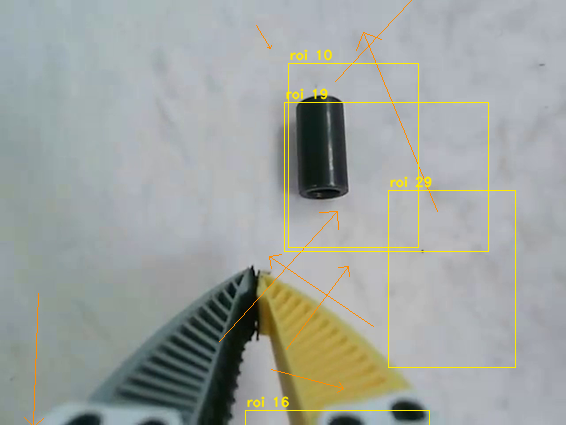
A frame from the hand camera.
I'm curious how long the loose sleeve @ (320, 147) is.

around 3.8 cm

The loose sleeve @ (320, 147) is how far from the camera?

The camera is 14.4 cm from the loose sleeve @ (320, 147).

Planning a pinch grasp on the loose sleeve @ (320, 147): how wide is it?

About 1.8 cm, judging by the image.

